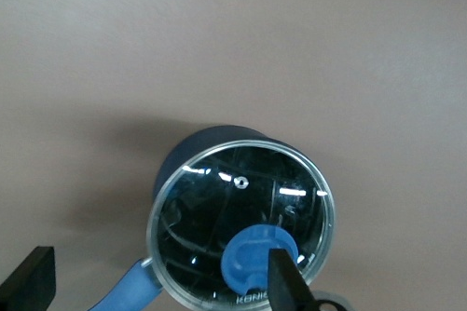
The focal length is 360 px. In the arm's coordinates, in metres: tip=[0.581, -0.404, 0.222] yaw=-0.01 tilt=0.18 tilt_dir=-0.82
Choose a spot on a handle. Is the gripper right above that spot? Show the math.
Handle: at (113, 310)
Where the gripper would land: (148, 131)
Offset right in the image ~ -0.041 m
Offset up in the image ~ -0.139 m
Image right, in the arm's axes = (cos(yaw), sin(yaw)) = (cos(-0.01), sin(-0.01)) = (1.000, -0.010)
Image up, in the arm's axes = (-sin(yaw), cos(yaw)) = (0.010, 1.000)
Move = offset right * image right + offset up * image up = -0.041 * (1.000, -0.010) + (-0.139) * (0.010, 1.000) = (-0.042, -0.139) m
New position = tip + move = (0.581, -0.404) + (-0.042, -0.139) = (0.539, -0.543) m
Distance to move = sqrt((-0.042)**2 + (-0.139)**2) = 0.145 m
Lined up (within 0.02 m)? 0.145 >= 0.02, so no
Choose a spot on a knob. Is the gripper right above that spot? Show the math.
Knob: at (252, 254)
Where the gripper would land: (148, 131)
Offset right in the image ~ 0.071 m
Offset up in the image ~ -0.065 m
Image right, in the arm's axes = (cos(yaw), sin(yaw)) = (cos(-0.01), sin(-0.01)) = (1.000, -0.010)
Image up, in the arm's axes = (-sin(yaw), cos(yaw)) = (0.010, 1.000)
Move = offset right * image right + offset up * image up = 0.071 * (1.000, -0.010) + (-0.065) * (0.010, 1.000) = (0.070, -0.066) m
New position = tip + move = (0.581, -0.404) + (0.070, -0.066) = (0.651, -0.470) m
Distance to move = sqrt(0.070**2 + (-0.066)**2) = 0.096 m
Lined up (within 0.02 m)? 0.096 >= 0.02, so no
